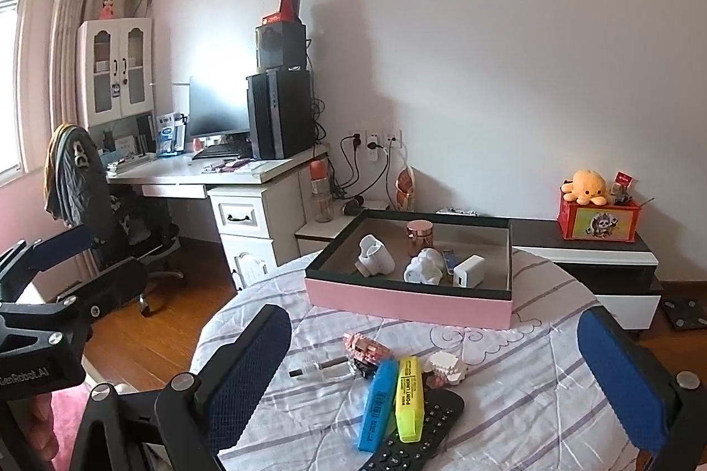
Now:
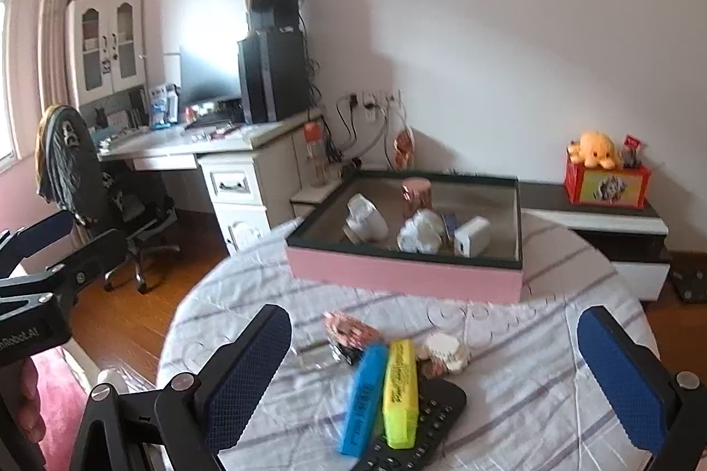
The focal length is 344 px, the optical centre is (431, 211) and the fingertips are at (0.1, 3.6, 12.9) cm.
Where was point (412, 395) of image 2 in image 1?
[419, 399]
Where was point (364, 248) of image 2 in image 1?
[373, 281]
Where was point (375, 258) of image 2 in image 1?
[384, 289]
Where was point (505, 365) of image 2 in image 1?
[496, 378]
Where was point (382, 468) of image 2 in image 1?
[395, 459]
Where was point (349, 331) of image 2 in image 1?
[365, 348]
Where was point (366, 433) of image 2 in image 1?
[380, 431]
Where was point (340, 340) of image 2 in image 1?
[356, 357]
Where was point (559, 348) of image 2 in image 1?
[543, 365]
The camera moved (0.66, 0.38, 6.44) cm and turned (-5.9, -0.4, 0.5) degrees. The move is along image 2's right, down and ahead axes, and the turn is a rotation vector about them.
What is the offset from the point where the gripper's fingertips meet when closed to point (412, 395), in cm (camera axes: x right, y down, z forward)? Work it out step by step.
Same point in image 1: (419, 399)
Lens distortion: too large to triangulate
Estimated depth ≈ 23.5 cm
Right of the camera ≈ -1.4 cm
Down from the camera ≈ 13.9 cm
Offset = (right, down, depth) − fingertips = (-1.4, 13.9, 23.5) − (0.1, 3.6, 12.9) = (-1.5, 10.3, 10.6) cm
Would the fingertips close on that exact spot? no
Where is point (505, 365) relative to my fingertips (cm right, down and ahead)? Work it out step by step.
Same point in image 1: (496, 378)
Lens distortion: too large to triangulate
Estimated depth ≈ 28.5 cm
Right of the camera ≈ 6.7 cm
Down from the camera ≈ 14.0 cm
Offset = (right, down, depth) − fingertips = (6.7, 14.0, 28.5) − (0.1, 3.6, 12.9) = (6.6, 10.4, 15.6) cm
Would the fingertips close on that exact spot? no
